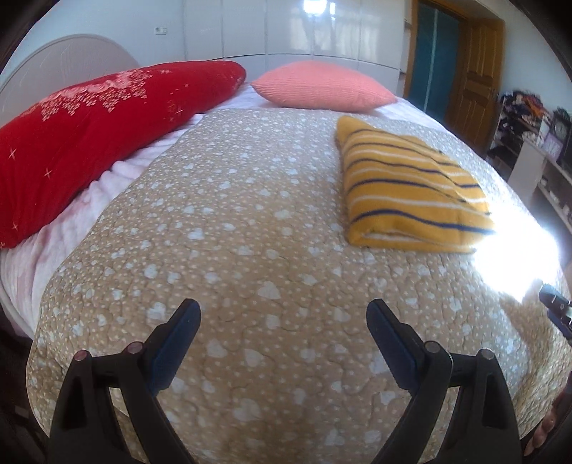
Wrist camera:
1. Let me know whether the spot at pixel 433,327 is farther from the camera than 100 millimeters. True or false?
True
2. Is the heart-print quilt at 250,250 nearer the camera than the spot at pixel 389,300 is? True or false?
False
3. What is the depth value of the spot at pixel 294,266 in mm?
188 millimeters
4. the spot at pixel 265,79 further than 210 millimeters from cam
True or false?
True
